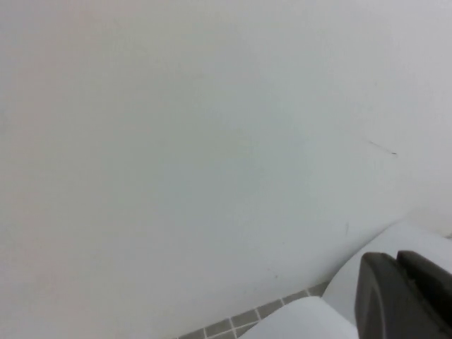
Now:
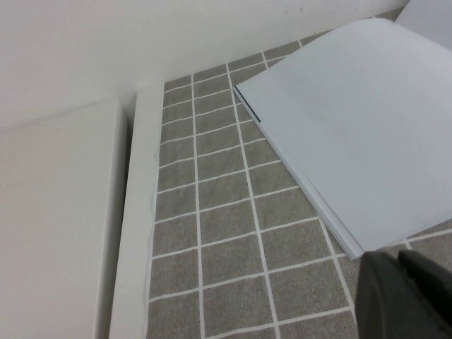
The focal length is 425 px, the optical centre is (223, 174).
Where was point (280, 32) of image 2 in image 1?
[238, 307]
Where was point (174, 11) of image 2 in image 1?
[160, 304]
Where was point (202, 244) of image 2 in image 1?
out of view
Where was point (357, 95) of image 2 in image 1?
out of view
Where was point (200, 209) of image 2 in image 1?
out of view
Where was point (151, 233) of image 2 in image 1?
out of view
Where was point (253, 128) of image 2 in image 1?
out of view
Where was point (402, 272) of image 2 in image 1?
on the gripper
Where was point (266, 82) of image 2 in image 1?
out of view
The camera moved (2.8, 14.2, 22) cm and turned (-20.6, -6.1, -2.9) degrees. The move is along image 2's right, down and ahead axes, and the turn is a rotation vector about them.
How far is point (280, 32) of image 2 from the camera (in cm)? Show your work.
In image 1: (238, 307)
Lens distortion: small
Without the rotation = (238, 307) rotated by (20.6, 6.1, 2.9) degrees = (280, 152)
Parallax in y = 152 - 32 = 120 px
Pixels from centre = 152 - 174 = -22 px
Depth = (focal length × move down - pixels from centre × move ahead) / parallax = (425 × 14.2 - (-22) × 22) / 120 = (6035 - (-484)) / 120 = 6519 / 120 = 54.3 cm
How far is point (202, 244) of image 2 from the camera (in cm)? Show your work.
In image 1: out of view, so can't triangulate
Depth by eye ≈ 34.3 cm
